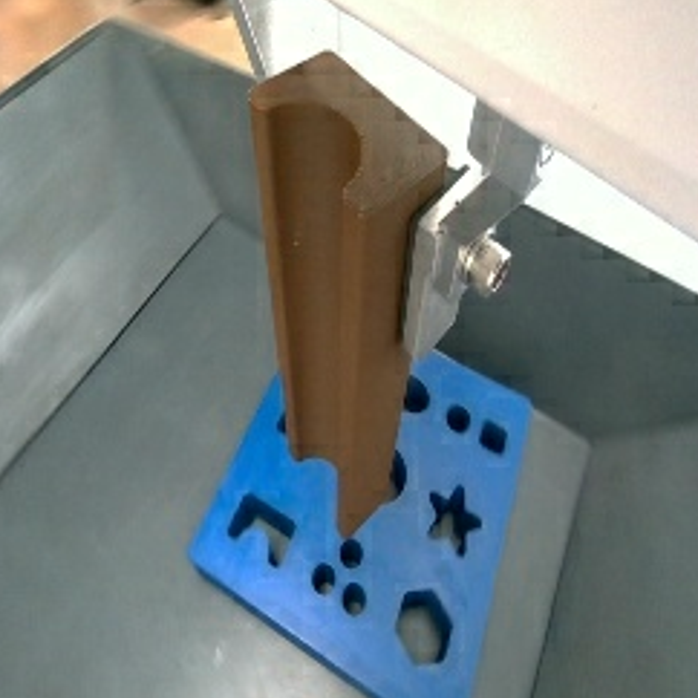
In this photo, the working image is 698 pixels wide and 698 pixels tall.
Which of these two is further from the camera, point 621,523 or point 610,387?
point 610,387

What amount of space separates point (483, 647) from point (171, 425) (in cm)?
33.6

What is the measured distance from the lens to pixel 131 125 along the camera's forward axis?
1.750 feet

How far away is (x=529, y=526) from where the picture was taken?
0.420 metres

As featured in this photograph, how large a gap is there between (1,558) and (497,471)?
1.489 ft

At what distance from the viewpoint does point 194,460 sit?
447mm

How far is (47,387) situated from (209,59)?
31.9cm

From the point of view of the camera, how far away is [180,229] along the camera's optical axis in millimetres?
561

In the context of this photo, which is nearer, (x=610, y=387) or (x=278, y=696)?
(x=278, y=696)

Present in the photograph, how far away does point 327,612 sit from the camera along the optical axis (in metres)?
0.341

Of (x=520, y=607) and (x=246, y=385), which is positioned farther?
(x=246, y=385)

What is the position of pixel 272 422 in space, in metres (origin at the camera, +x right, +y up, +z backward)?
(-0.070, -0.051, -0.411)

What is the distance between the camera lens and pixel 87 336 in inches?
19.21

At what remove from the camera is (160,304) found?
533 mm

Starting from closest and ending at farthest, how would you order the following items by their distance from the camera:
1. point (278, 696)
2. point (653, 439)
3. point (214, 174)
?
1. point (278, 696)
2. point (653, 439)
3. point (214, 174)

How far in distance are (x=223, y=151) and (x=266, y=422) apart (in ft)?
0.919

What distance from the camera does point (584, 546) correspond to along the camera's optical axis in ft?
1.311

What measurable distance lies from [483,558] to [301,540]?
146 mm

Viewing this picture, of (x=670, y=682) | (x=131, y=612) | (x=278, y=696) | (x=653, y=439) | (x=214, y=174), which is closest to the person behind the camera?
(x=670, y=682)

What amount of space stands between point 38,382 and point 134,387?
0.092 metres

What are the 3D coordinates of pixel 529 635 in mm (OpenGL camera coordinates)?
(152, -182, -379)

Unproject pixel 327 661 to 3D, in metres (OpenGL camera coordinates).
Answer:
(-0.016, -0.176, -0.333)

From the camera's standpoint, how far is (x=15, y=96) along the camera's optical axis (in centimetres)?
46.6
